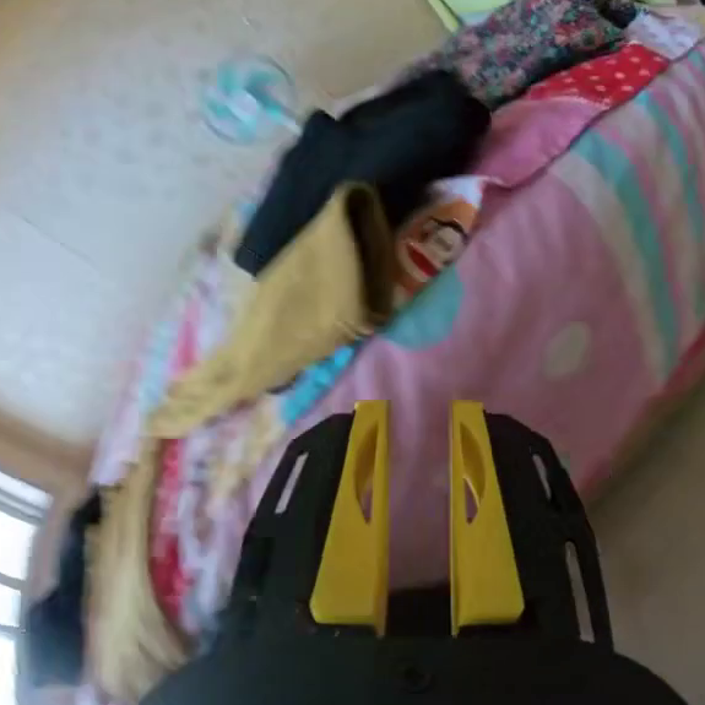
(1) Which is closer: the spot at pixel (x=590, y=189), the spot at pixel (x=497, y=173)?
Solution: The spot at pixel (x=590, y=189).
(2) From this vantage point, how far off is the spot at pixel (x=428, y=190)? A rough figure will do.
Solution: It's roughly 169 millimeters from the lens.
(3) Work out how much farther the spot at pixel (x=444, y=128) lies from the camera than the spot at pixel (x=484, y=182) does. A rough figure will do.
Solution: Roughly 29 millimeters farther from the camera.
